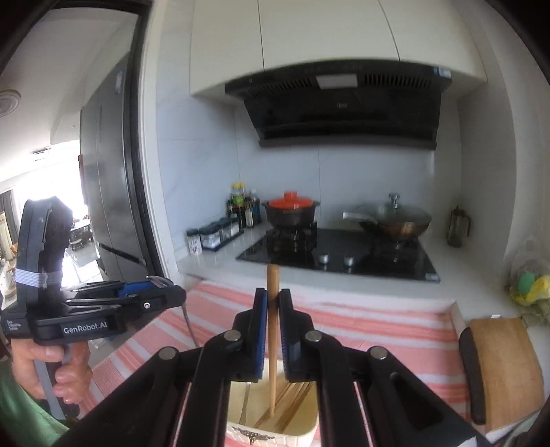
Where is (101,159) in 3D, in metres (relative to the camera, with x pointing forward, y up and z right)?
(0.824, 0.434, -0.936)

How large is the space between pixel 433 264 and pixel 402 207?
0.257 meters

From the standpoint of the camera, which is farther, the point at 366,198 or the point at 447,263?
the point at 366,198

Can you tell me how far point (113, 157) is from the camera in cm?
75.2

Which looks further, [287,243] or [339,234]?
[339,234]

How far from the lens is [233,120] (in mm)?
1104

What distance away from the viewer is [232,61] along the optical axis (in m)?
0.637

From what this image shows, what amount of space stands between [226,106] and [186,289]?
0.998 metres

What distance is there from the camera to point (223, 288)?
2.357 ft

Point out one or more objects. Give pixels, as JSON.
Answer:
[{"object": "wooden cutting board", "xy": [502, 364]}, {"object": "holder", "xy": [268, 435]}, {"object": "wooden chopstick", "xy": [273, 350]}]

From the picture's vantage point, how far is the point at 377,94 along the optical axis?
62.7 centimetres

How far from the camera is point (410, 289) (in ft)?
1.712

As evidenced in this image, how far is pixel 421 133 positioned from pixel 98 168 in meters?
1.684

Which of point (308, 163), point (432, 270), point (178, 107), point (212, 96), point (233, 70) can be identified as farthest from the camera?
point (308, 163)

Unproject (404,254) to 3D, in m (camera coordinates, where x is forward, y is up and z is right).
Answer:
(0.676, -0.063, 0.495)

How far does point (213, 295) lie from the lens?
0.681 m

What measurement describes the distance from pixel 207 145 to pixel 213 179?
17.9cm

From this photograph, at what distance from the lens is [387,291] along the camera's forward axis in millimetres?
535
